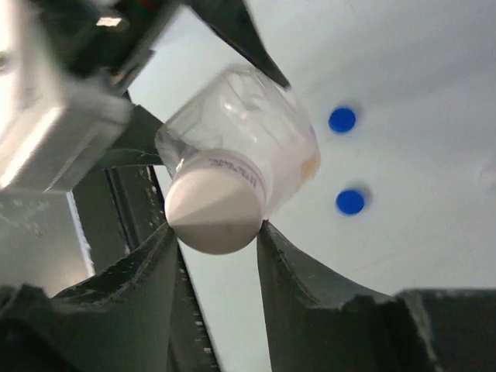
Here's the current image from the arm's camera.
**If the robot picked up the white cap at [214, 201], which horizontal direction would it need to carry it to reach the blue cap at [351, 201]?**
Right

**When the white cap at [214, 201] is the comparison point, does the blue cap at [351, 201] sit closer to the camera or farther from it?**
Farther

**I'm trying to figure out the layout here. Is the bottle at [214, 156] on the left or the right of the blue cap at [351, 201] in the photo?**
Left

**Based on the image, is the blue cap at [351, 201] more than 1 centimetre across?**
Yes

**Based on the photo, is the white cap at [214, 201] too wide to grip with fingers that open to 9 centimetres?**
No

**Relative to the blue cap at [351, 201], is the bottle closer to or farther from the camera?**
Closer

